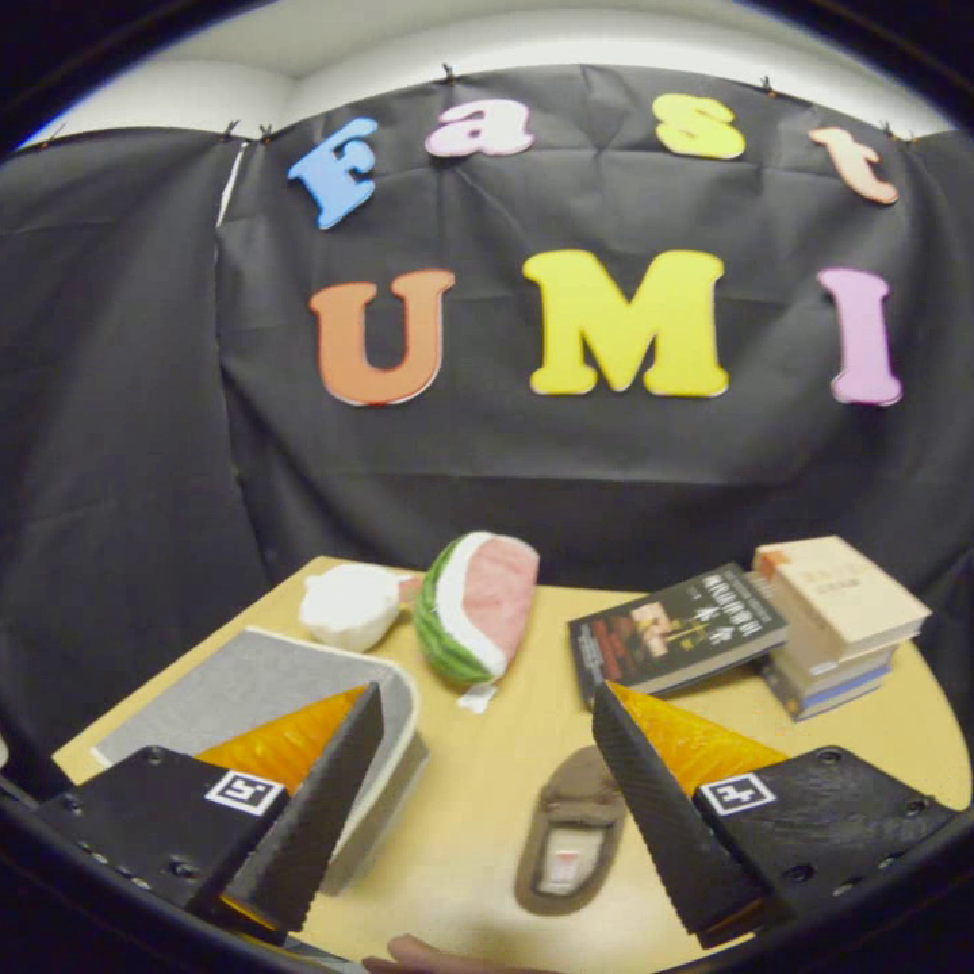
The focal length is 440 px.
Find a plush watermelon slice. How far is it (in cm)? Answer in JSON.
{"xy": [478, 583], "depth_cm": 54.6}
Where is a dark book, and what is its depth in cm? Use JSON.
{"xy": [652, 644], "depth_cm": 47.6}
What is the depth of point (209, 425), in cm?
89.4
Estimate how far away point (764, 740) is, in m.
0.351
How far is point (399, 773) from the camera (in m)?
0.323
